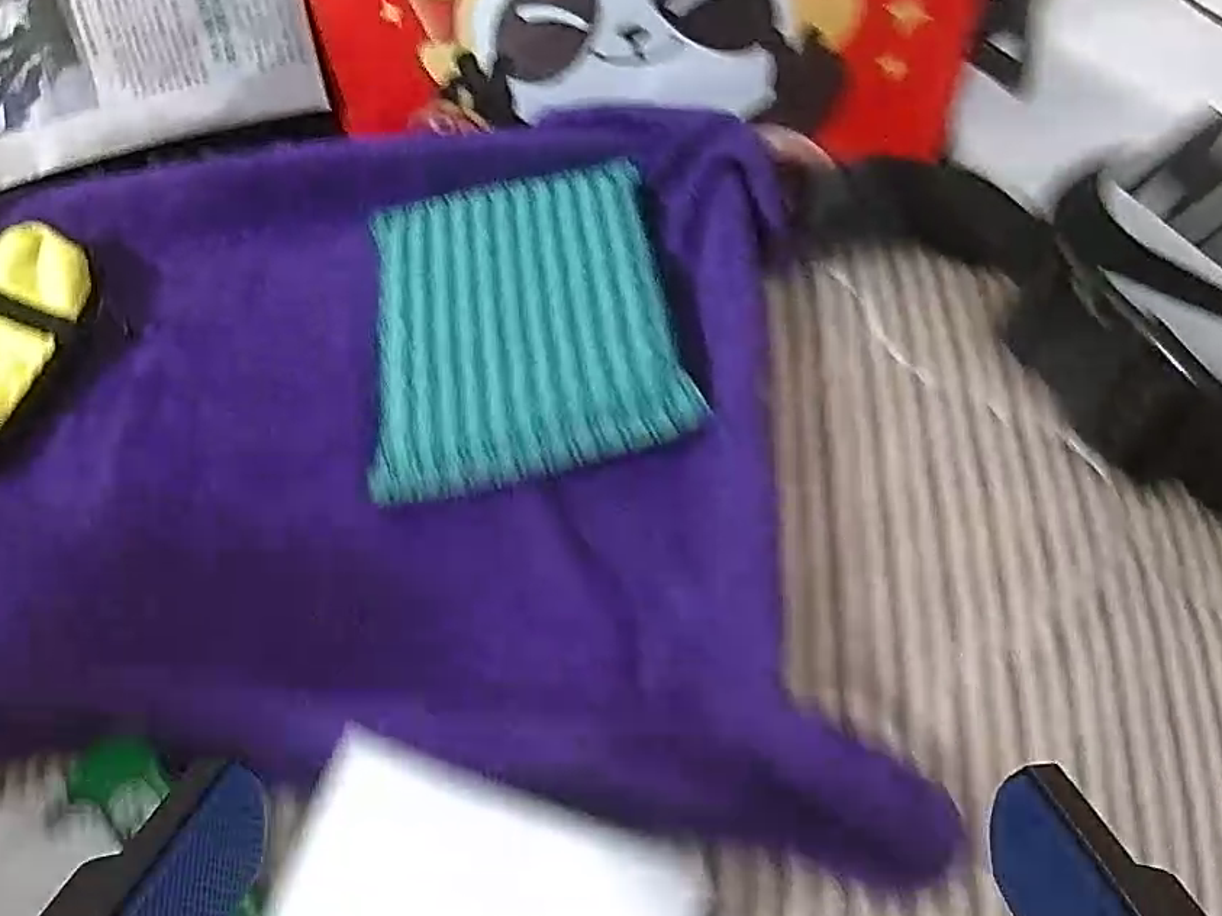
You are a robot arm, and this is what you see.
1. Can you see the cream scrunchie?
No.
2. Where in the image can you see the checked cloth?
Not in this picture.
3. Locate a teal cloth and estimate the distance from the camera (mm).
<522, 342>, 251 millimeters
